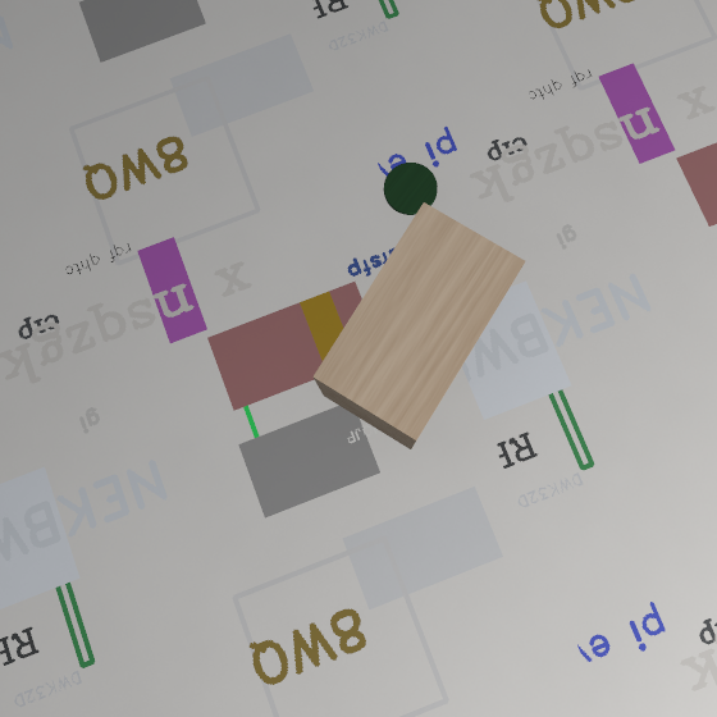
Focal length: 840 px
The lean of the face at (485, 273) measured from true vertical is 90 degrees.
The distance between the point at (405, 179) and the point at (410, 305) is 7.0 cm.
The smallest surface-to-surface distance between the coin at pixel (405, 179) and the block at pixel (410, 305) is 1.2 cm.
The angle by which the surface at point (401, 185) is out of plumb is 90 degrees.
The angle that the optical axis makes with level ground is 80 degrees.
